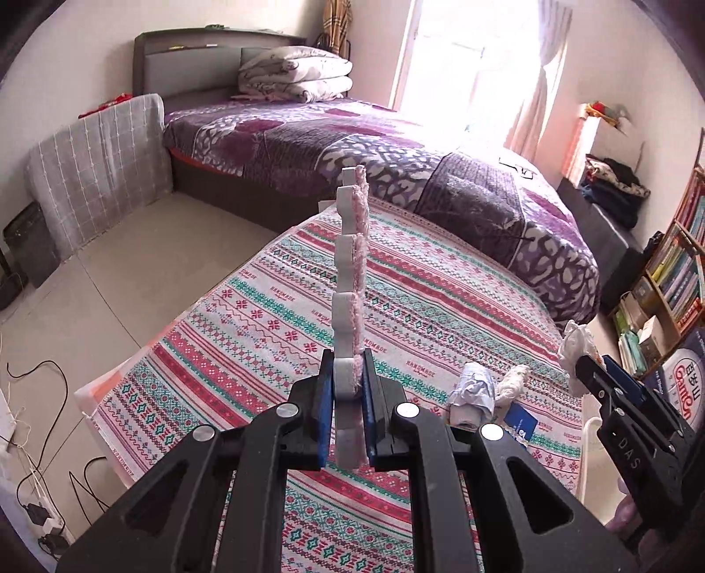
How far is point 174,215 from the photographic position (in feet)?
3.060

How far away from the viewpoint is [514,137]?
173.9cm

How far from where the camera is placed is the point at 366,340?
346 mm

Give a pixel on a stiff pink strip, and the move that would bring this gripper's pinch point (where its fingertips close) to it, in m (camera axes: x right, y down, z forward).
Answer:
(350,282), offset (0.002, -0.039, -0.019)

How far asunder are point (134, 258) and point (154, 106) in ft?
2.194

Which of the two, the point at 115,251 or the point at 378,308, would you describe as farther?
the point at 115,251

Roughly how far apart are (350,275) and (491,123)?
2.733 meters

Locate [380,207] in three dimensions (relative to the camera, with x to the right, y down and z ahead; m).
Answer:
(0.075, -0.192, 0.595)

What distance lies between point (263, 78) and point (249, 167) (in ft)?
3.497

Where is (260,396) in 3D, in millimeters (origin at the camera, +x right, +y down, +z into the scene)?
(-95, 114, 271)

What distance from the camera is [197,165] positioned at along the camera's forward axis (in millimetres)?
880

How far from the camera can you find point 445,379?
1.050 ft

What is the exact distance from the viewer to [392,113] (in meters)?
1.456

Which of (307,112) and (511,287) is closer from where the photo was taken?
(511,287)

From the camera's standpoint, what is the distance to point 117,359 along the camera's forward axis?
491mm

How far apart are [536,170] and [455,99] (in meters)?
1.279

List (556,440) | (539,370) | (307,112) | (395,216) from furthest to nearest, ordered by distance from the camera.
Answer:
(307,112) → (395,216) → (539,370) → (556,440)

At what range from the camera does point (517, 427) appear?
0.853 ft
